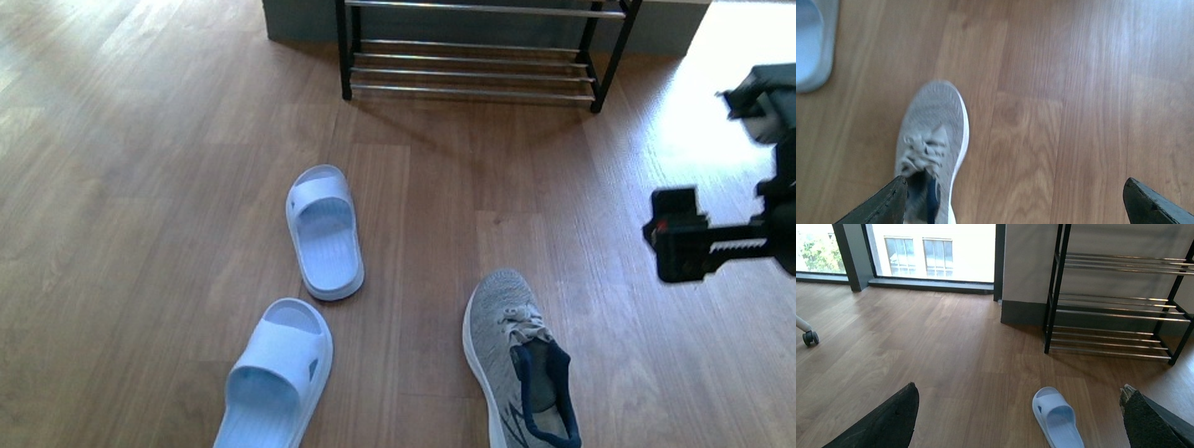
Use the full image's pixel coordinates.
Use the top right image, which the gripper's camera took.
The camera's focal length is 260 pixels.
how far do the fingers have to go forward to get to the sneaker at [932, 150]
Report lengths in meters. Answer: 0.168 meters.
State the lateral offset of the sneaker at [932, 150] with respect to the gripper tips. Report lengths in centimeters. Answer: Left by 7.8 centimeters.
